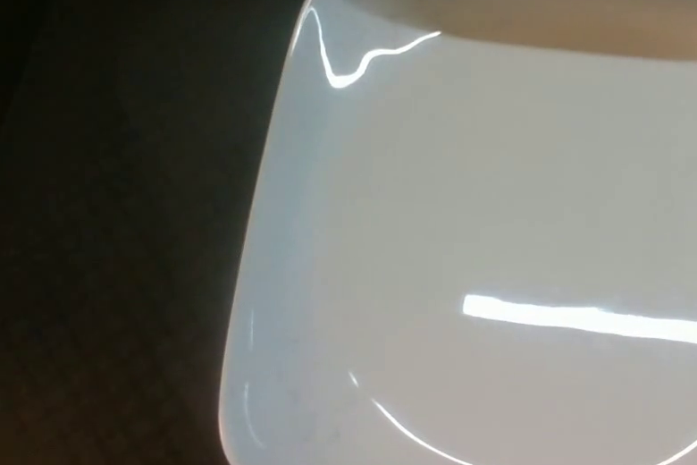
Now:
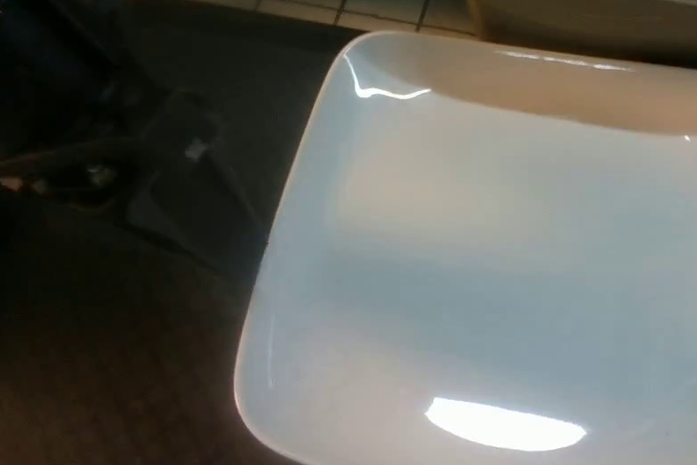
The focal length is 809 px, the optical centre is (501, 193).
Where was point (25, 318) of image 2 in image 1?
out of view
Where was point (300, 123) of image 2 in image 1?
[274, 82]
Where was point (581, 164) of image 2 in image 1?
[608, 106]
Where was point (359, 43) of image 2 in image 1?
out of view
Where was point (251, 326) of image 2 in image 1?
[236, 344]
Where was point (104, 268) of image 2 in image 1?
[66, 279]
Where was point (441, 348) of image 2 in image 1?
[459, 347]
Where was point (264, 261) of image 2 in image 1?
[245, 263]
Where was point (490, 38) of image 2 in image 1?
out of view
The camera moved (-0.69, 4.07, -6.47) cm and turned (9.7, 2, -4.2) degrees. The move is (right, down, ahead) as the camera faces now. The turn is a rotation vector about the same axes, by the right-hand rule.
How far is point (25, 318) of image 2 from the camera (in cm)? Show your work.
Match in image 1: out of view, so can't triangulate
Depth ≈ 36.0 cm
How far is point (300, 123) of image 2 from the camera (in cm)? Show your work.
Match in image 1: (274, 82)
Lens distortion: small
Corrected for the turn = (274, 82) rotated by (-9.7, -2, 4.2) degrees = (250, 202)
Disparity in y = 202 − 123 = 79 px
Pixels from centre = 202 − 193 = 9 px
Depth = (focal length × move down − pixels from centre × move ahead) / disparity = (809 × 4.07 − 9 × (-6.47)) / 79 = (3292.63 − (-58.23)) / 79 = 3350.86 / 79 = 42.4 cm
